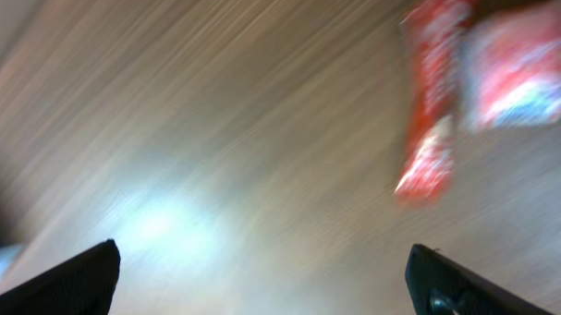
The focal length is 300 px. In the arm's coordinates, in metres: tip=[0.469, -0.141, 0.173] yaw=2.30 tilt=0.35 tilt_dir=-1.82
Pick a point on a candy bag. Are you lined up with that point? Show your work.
Candy bag: pixel (512, 43)
Spot straight below the gripper: (304, 158)
Gap right in the image ≈ 0.143 m
Gap up in the image ≈ 0.092 m
Image right, in the arm's axes = (cos(yaw), sin(yaw)) = (cos(2.30), sin(2.30)) = (-0.666, 0.746)
Image up, in the arm's axes = (-sin(yaw), cos(yaw)) = (-0.746, -0.666)
Move = gap right × image right + gap up × image up = 0.143 × (-0.666, 0.746) + 0.092 × (-0.746, -0.666) = (-0.164, 0.045) m
Goal = tip + move = (0.469, -0.141) + (-0.164, 0.045) = (0.305, -0.096) m
Distance to move = √((-0.164)² + 0.045²) = 0.170 m
Lined up (within 0.02 m)? 0.170 ≥ 0.02, so no
